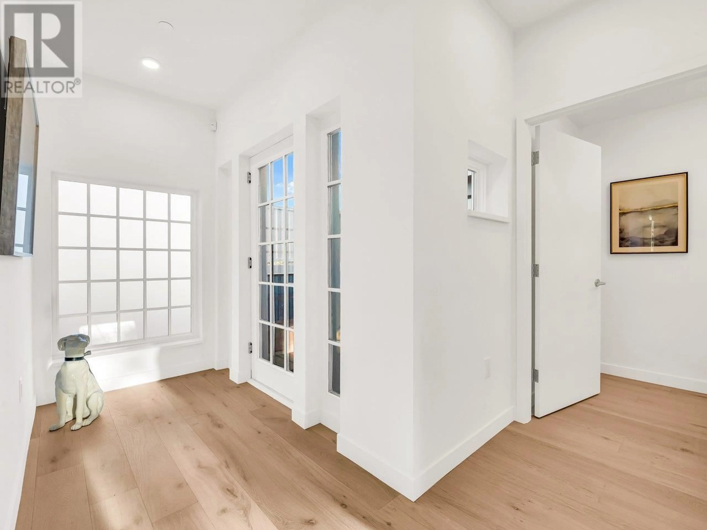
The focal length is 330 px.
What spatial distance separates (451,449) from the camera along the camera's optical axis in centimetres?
179

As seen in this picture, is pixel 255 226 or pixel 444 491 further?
pixel 255 226

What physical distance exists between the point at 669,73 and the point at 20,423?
3742 millimetres

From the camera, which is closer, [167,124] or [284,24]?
[284,24]

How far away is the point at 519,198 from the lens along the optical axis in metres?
2.32

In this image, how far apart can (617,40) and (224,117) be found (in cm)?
306

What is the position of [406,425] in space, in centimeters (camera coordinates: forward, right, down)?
(160, 26, 77)

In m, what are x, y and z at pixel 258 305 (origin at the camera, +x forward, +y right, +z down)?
(3.02, -0.86, 0.36)

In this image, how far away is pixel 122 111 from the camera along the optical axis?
2.90 meters

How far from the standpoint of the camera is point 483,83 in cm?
203

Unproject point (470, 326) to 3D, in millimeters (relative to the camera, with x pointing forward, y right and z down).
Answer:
(1935, 675, 355)

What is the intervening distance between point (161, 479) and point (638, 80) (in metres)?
3.27

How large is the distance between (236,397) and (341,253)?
64.4 inches

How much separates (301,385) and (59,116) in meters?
2.80

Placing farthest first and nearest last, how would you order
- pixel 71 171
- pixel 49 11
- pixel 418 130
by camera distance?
1. pixel 71 171
2. pixel 49 11
3. pixel 418 130

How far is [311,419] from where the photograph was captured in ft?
7.39

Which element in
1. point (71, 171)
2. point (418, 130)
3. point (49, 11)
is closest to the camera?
point (418, 130)

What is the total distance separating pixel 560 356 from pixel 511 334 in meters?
0.49

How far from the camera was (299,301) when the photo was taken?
2.28m

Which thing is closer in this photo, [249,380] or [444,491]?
[444,491]

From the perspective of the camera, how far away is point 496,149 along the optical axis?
7.07 ft

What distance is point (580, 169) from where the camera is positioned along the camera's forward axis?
260 centimetres

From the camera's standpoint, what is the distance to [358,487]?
1634 millimetres
